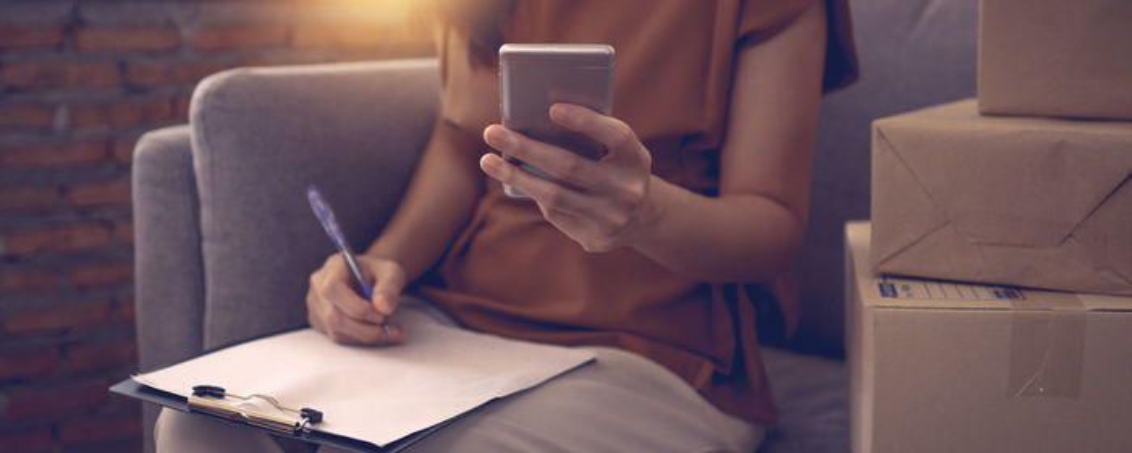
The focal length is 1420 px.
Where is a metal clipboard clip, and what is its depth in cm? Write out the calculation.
Pixel: (248, 414)
Opposite edges: (190, 397), (321, 421)
Apparent span = √((321 - 190)² + (421 - 397)²) = 133 px
Real span ≈ 10.4 cm
Depth = focal length · real span / apparent span = 1420 · 10.4 / 133 = 111.0 cm
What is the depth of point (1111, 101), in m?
1.09
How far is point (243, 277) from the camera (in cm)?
143.8
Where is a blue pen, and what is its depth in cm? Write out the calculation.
Pixel: (340, 241)
Opposite edges: (308, 186), (387, 329)
Apparent span = √((387 - 308)² + (329 - 186)²) = 163 px
Real span ≈ 15.3 cm
Depth = focal length · real span / apparent span = 1420 · 15.3 / 163 = 133.3 cm
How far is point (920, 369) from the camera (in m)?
1.08
